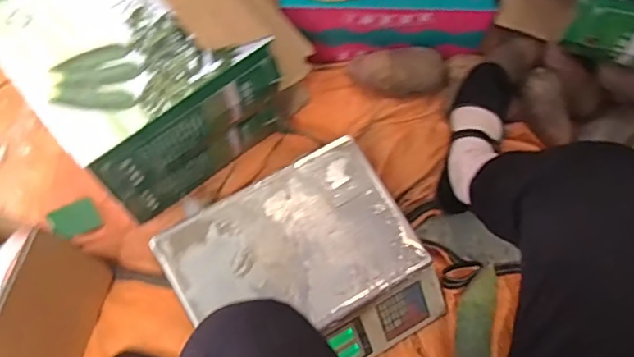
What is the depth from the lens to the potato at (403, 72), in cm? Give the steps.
Edge pixels: (348, 75), (447, 66)
Actual size across the view ~ 16.3 cm
Apparent size = sqrt((447 - 348)**2 + (75 - 66)**2) = 99 px
Focal length ~ 550 px
Depth = focal length * actual size / apparent size = 550 * 16.3 / 99 = 90.6 cm
